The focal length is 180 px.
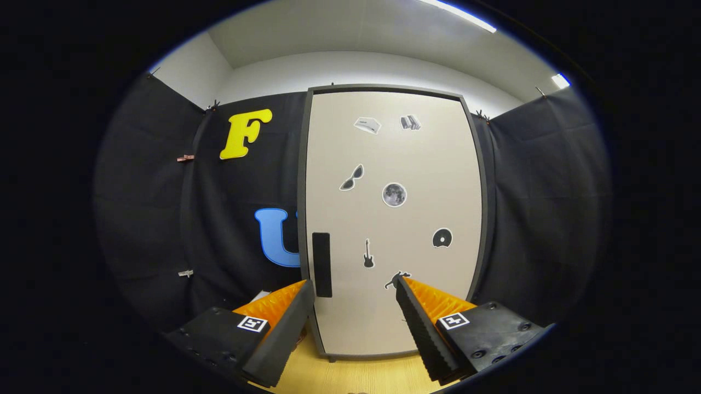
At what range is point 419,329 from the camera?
2.96 inches

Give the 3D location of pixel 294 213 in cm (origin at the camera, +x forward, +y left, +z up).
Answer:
(73.6, 25.8, -4.4)

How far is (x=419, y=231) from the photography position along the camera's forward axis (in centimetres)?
29.6

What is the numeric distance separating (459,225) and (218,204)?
3.154 feet

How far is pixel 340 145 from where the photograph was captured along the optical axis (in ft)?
1.01

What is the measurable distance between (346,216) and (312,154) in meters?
0.14

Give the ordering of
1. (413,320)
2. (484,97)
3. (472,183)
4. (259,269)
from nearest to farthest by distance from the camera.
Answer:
(413,320), (472,183), (259,269), (484,97)

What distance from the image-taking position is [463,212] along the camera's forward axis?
29.1 centimetres

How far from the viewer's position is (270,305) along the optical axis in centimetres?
9.3

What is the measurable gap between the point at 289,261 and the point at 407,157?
0.69 meters

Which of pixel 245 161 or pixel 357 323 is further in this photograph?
pixel 245 161

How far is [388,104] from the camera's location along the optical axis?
0.31 m

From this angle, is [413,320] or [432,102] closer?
[413,320]

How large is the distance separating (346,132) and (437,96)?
9.48 inches

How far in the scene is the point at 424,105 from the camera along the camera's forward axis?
1.004 ft

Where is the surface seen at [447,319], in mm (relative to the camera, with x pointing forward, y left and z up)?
(65, -48, -69)

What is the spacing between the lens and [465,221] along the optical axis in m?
0.29

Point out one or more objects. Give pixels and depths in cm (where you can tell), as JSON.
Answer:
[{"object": "wooden tabletop", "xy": [356, 375]}, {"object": "cabinet door", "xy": [391, 219], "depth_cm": 29.9}]
